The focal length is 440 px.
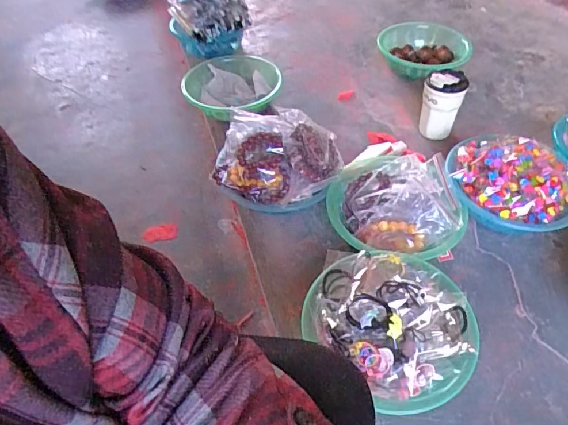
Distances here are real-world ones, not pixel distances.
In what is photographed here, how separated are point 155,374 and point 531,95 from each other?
3.801 feet

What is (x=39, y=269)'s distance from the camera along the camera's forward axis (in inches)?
8.52

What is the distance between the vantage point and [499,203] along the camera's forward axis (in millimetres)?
745

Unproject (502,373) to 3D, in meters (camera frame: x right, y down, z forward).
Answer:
(0.318, 0.235, 0.638)

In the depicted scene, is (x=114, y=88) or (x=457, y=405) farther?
(x=114, y=88)

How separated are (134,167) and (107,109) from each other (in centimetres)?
33.8

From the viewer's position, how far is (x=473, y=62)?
1195 mm

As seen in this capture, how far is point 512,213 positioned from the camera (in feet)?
2.42

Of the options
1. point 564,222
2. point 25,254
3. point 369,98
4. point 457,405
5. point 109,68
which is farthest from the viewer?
point 109,68

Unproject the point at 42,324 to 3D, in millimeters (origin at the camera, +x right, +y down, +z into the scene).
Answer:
(-117, 55, 217)

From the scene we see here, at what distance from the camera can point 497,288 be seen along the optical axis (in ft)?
2.41

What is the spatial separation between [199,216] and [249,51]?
0.58 metres

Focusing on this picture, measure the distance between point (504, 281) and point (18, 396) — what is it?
72.5 centimetres

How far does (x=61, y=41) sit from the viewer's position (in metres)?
1.97

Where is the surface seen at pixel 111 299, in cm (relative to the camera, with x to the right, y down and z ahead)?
(-10.0, 5.1, 25.9)

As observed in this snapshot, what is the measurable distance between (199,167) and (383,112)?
521 mm

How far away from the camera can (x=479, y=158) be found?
792mm

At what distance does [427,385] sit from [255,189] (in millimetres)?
433

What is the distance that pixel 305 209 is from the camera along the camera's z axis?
0.81 metres

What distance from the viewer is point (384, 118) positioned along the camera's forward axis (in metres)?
1.11

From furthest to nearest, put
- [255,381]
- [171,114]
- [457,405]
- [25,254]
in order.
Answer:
[171,114] > [457,405] > [255,381] > [25,254]

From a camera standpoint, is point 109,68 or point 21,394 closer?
point 21,394

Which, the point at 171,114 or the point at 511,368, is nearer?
the point at 511,368
